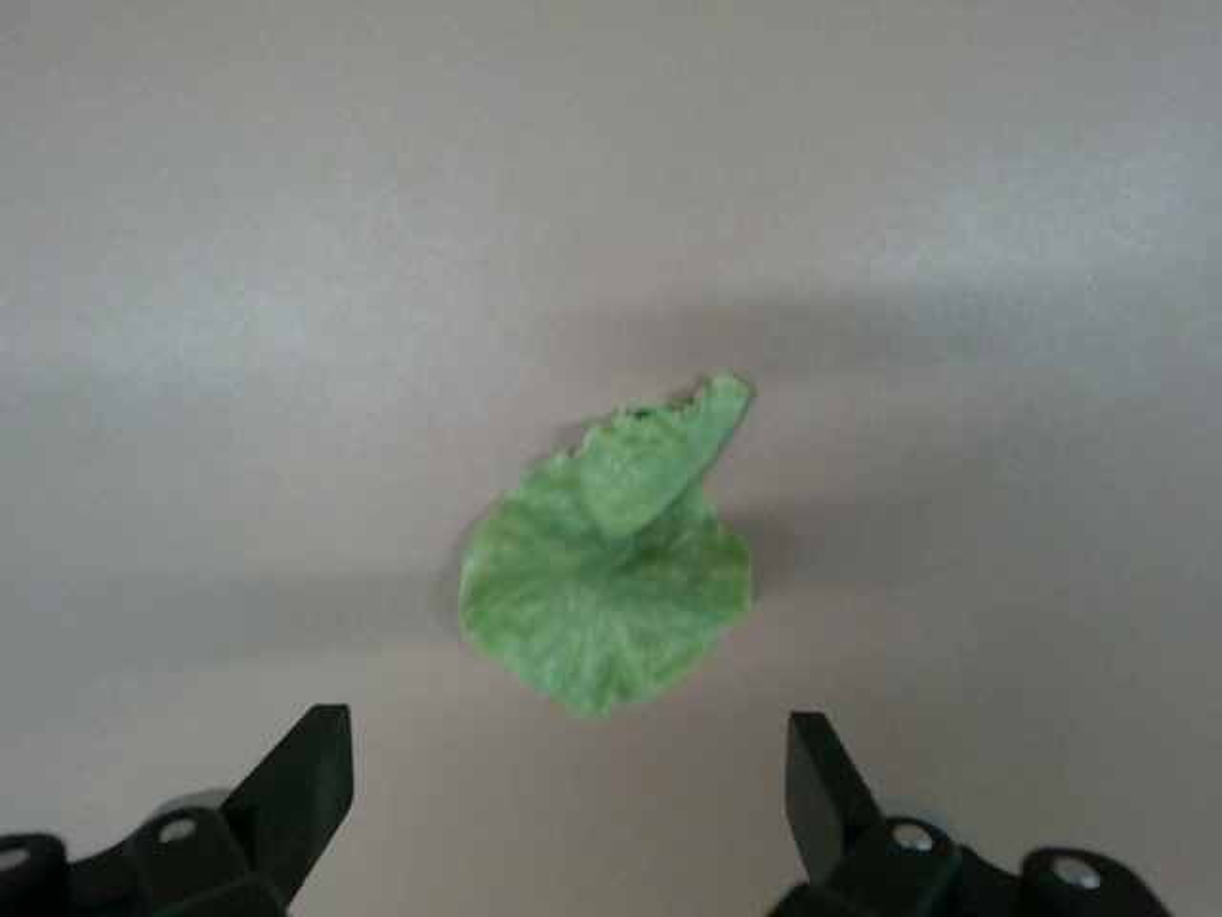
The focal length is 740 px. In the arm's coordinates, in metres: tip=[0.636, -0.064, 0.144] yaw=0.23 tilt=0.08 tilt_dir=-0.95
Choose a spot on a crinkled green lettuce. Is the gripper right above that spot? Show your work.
Crinkled green lettuce: pixel (604, 574)
Spot straight below the gripper: (581, 574)
Error right in the picture ≈ 0.009 m
Error up in the picture ≈ 0.000 m
Picture right, in the arm's axes = (cos(yaw), sin(yaw)) = (cos(0.23), sin(0.23)) = (0.974, 0.228)
Picture up, in the arm's axes = (-sin(yaw), cos(yaw)) = (-0.228, 0.974)
Move = error right · picture right + error up · picture up = 0.009 · (0.974, 0.228) + 0.000 · (-0.228, 0.974) = (0.009, 0.002) m
Target = tip + move = (0.636, -0.064) + (0.009, 0.002) = (0.645, -0.062) m
Distance to move = √(0.009² + 0.002²) = 0.009 m
Lined up (within 0.02 m)? 0.009 < 0.02, so yes
